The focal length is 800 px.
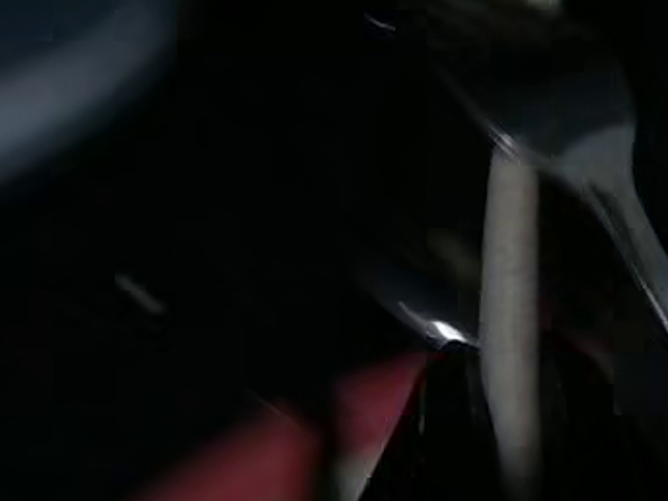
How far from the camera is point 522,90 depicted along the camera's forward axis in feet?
0.333

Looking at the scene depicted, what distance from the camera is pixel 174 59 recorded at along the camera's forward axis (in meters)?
0.290

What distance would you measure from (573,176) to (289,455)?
74mm

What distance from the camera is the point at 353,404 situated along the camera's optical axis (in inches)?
5.74

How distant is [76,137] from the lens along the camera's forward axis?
0.268 m

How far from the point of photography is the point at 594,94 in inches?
3.99

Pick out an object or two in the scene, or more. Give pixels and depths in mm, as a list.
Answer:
- metal fork (583, 123): 99 mm

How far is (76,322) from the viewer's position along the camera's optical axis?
20.9cm

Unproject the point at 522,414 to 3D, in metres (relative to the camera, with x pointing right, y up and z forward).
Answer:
(0.020, -0.017, 0.080)

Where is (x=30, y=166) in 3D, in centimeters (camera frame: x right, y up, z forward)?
(-9.5, 2.6, 26.4)

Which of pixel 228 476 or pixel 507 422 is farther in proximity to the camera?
pixel 228 476

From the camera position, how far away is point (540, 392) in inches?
3.22

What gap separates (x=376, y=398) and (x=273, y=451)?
0.067ft

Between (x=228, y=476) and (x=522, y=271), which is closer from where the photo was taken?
(x=522, y=271)

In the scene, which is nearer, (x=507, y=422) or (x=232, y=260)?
(x=507, y=422)

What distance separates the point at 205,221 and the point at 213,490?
100mm

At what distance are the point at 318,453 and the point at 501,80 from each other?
7.3 cm

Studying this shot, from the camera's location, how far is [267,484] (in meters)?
0.139
